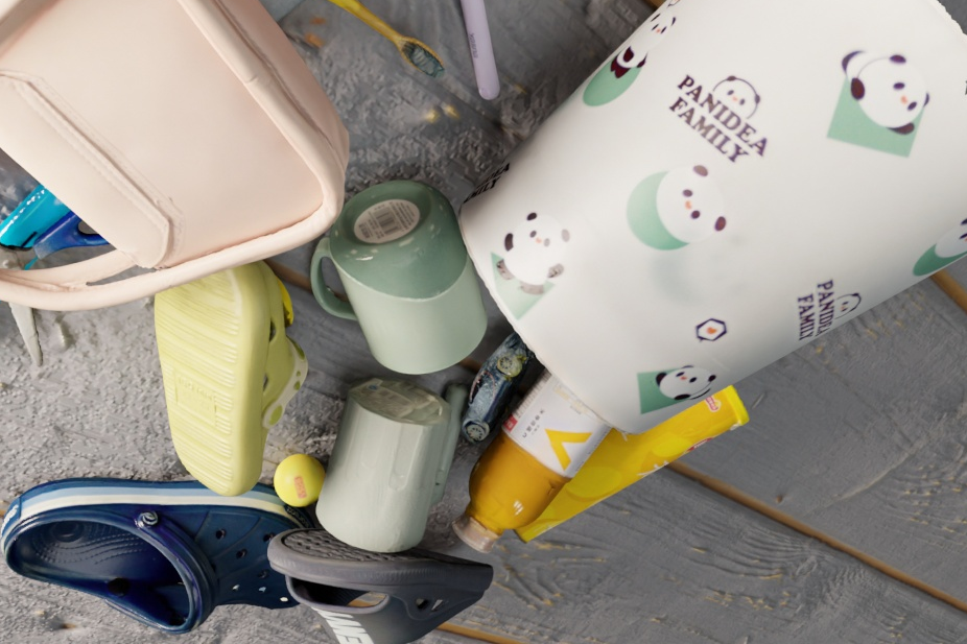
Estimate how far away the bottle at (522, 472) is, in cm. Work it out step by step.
Edges: (579, 401), (463, 542)
True size across the line of sight ≈ 14.2 cm
Size in pixels = √((579 − 463)² + (542 − 401)²) = 183 px
Focal length ≈ 960 px
Distance = focal length × true size / size in pixels = 960 × 14.2 / 183 = 74.5 cm
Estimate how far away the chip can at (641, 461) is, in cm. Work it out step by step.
Edges: (515, 530), (743, 406)
True size across the line of sight ≈ 21.7 cm
Size in pixels = √((743 − 515)² + (530 − 406)²) = 260 px
Distance = focal length × true size / size in pixels = 960 × 21.7 / 260 = 80.1 cm
